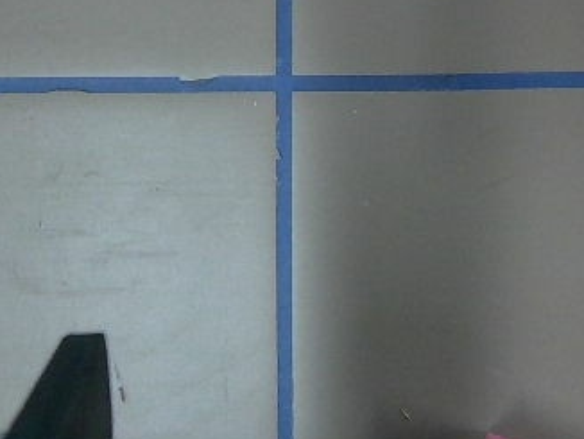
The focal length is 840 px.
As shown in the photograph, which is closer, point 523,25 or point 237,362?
point 523,25

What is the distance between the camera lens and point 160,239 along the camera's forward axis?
0.519 m

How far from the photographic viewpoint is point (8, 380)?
1.759 ft

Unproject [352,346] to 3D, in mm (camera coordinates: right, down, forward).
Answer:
(37, 78, 526)

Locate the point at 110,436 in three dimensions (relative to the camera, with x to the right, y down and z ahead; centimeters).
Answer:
(-3.2, 3.8, 15.1)

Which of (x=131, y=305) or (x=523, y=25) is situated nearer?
(x=523, y=25)

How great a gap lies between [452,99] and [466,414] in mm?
196

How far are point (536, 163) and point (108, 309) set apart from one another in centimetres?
27.7

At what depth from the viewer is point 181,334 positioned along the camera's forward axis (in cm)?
52.8

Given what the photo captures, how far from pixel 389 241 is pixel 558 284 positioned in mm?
106

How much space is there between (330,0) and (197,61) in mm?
88

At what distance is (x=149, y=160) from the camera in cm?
51.2

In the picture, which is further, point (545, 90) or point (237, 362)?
point (237, 362)

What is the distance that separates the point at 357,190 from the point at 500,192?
87 mm

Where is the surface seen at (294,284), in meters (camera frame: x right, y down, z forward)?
(0.002, 0.039, 0.521)

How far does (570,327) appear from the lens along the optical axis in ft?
1.708

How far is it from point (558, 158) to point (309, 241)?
0.159 meters

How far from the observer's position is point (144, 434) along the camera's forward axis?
53.9 centimetres

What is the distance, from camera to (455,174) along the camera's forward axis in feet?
1.665

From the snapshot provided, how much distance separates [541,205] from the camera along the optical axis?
509 millimetres

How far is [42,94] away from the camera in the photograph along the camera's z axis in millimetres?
507
